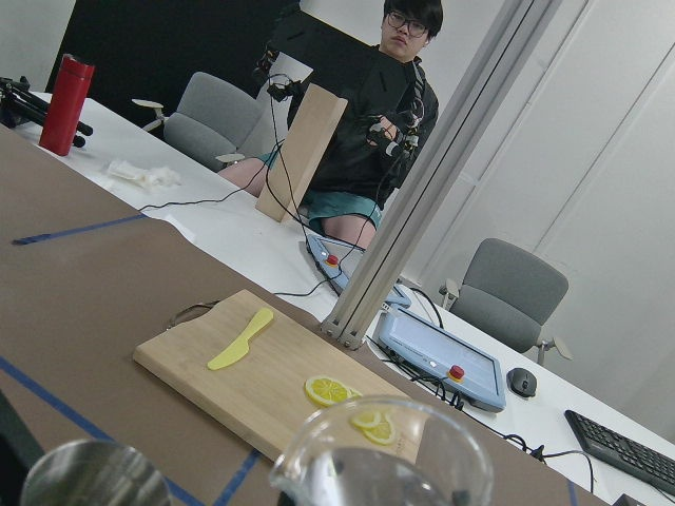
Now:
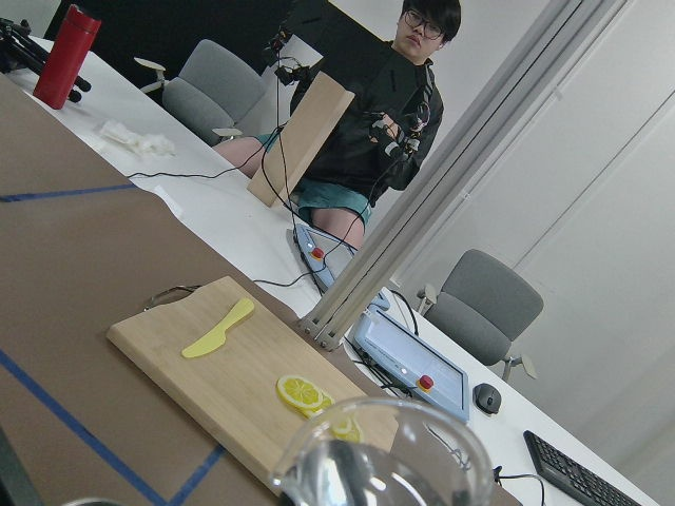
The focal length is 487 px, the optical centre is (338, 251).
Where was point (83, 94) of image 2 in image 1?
[87, 138]
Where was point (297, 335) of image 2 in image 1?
[320, 338]
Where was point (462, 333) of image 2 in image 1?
[490, 323]
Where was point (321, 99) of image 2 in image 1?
[315, 110]
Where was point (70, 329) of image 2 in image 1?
[97, 355]
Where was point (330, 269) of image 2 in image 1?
[346, 273]
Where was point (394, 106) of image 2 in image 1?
[389, 107]
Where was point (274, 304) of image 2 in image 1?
[293, 311]
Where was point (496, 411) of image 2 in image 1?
[532, 394]
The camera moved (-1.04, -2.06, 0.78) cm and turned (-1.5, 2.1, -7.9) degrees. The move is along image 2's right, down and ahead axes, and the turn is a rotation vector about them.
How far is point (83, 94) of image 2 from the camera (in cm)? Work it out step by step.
Match in image 1: (87, 138)
Lens distortion: small
Without the rotation = (87, 138) rotated by (1.5, -2.1, 7.9) degrees = (81, 86)
Shift in y = 86 - 94 = -8 px, too small to triangulate
Depth ≈ 127.0 cm
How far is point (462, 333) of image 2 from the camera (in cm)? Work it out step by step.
Match in image 1: (490, 323)
Lens distortion: small
Without the rotation = (490, 323) rotated by (1.5, -2.1, 7.9) degrees = (460, 328)
Shift in y = 328 - 333 = -5 px, too small to triangulate
Depth ≈ 219.4 cm
